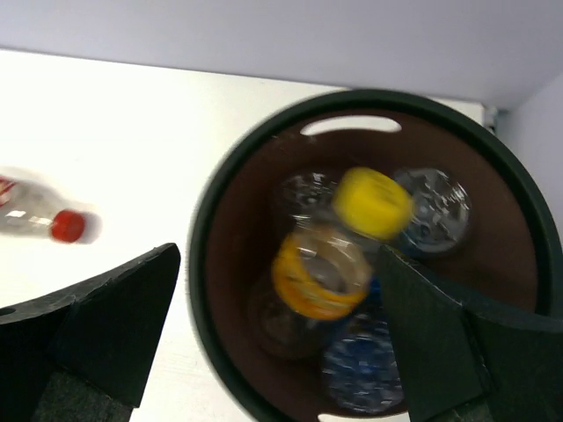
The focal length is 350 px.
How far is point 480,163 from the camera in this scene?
194 millimetres

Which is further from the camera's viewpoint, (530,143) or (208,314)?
(530,143)

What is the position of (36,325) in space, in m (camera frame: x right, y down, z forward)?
(-0.050, 0.023, 0.068)

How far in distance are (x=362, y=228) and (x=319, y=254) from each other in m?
0.031

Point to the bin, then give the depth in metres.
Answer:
(352, 100), 0.196 metres

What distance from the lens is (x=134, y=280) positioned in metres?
0.108

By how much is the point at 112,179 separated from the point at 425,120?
1.302ft

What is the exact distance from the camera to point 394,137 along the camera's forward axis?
218 millimetres

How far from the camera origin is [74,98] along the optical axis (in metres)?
0.469

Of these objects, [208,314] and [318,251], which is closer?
[208,314]

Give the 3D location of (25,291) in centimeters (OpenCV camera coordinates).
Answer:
(-32.8, 10.3, 42.5)

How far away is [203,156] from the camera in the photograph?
1.467 feet

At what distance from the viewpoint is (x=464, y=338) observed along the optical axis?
7.4cm

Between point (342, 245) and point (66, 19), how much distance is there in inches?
17.34

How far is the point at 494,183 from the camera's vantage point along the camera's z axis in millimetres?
191

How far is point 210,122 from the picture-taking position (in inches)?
17.92

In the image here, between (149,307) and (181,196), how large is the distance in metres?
0.335

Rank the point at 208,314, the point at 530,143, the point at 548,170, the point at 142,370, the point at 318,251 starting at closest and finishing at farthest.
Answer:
the point at 142,370
the point at 208,314
the point at 318,251
the point at 548,170
the point at 530,143
